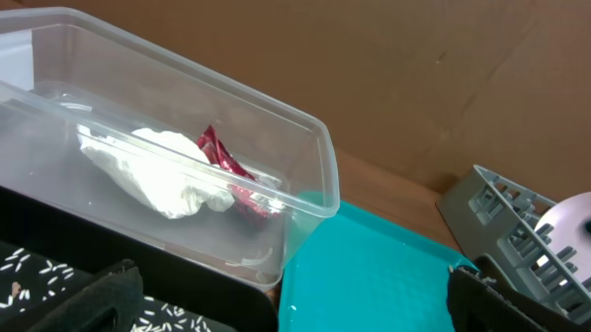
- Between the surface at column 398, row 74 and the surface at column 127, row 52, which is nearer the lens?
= surface at column 127, row 52
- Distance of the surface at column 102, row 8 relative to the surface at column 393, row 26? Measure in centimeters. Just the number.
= 48.1
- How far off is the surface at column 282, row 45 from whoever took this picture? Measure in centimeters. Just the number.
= 54.3
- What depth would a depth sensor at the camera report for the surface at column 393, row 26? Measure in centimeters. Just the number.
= 52.0
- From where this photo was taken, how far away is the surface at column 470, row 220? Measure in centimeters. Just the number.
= 53.8
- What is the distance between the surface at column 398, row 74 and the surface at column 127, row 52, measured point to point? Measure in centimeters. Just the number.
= 42.2
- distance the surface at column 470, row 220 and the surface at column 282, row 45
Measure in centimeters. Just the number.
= 43.5
